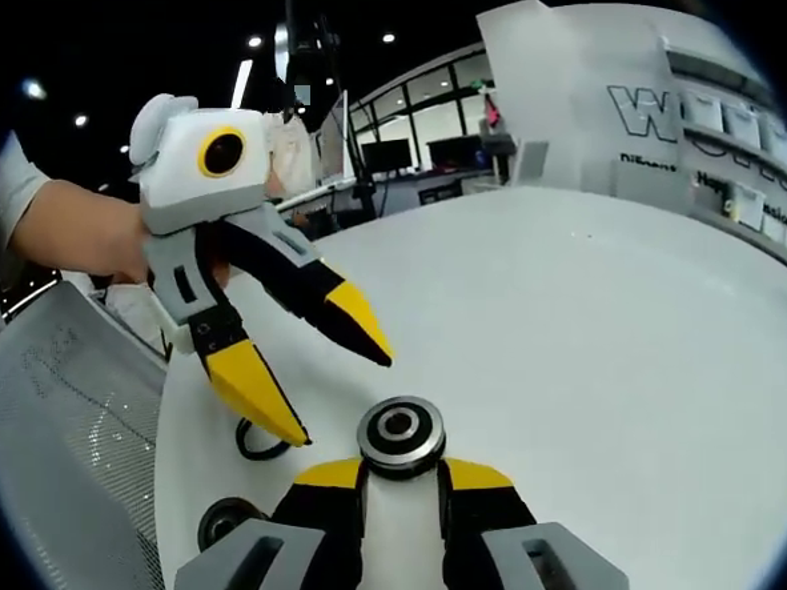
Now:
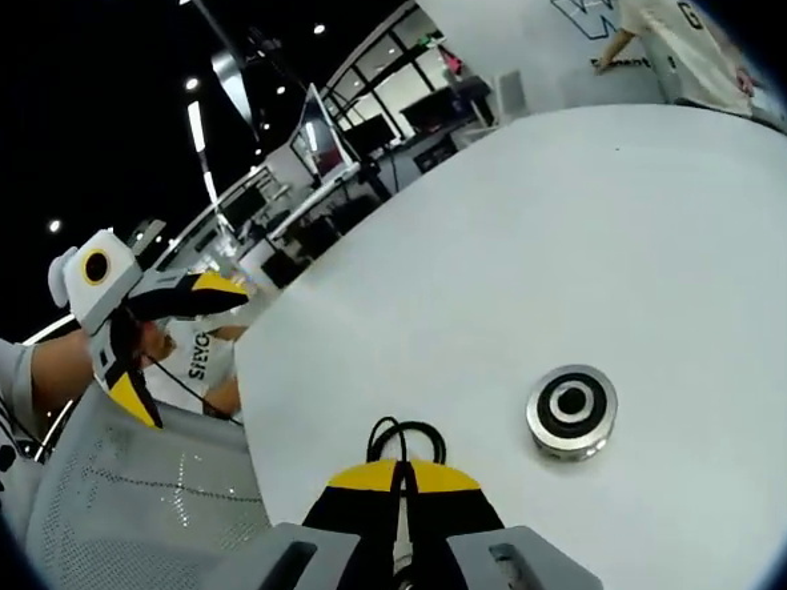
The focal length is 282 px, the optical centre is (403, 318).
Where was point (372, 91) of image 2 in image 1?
[410, 114]
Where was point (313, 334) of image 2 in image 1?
[250, 315]
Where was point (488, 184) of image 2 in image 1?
[455, 235]
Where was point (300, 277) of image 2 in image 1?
hidden
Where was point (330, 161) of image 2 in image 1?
[332, 169]
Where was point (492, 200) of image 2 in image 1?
[448, 250]
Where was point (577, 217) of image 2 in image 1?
[510, 286]
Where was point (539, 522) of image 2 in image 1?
hidden
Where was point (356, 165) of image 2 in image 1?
[353, 180]
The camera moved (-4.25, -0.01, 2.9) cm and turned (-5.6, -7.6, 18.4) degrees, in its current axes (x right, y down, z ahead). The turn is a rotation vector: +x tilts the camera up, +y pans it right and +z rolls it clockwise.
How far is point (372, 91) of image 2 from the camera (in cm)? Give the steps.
In image 1: (410, 114)
Lens distortion: too large to triangulate
Estimated depth ≈ 302.1 cm
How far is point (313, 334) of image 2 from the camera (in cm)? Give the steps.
In image 1: (250, 315)
Lens distortion: too large to triangulate
Estimated depth ≈ 31.3 cm
